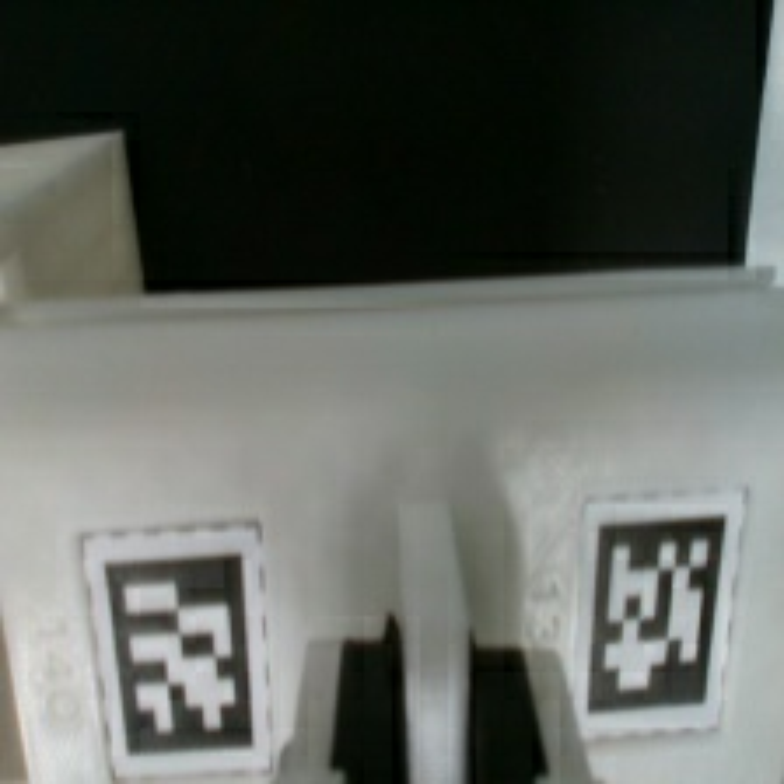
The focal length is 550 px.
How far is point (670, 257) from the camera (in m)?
0.143
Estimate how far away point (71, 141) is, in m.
0.126
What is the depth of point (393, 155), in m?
0.132
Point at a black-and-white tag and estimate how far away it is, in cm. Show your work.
Position in the image: (176, 614)
Endpoints: (101, 656), (265, 647)
Size in the image = √((265 − 101)² + (656 − 647)²) = 164 px
Physical size ≈ 2.4 cm
Depth = focal length × physical size / size in the image = 550 × 2.4 / 164 = 8.0 cm
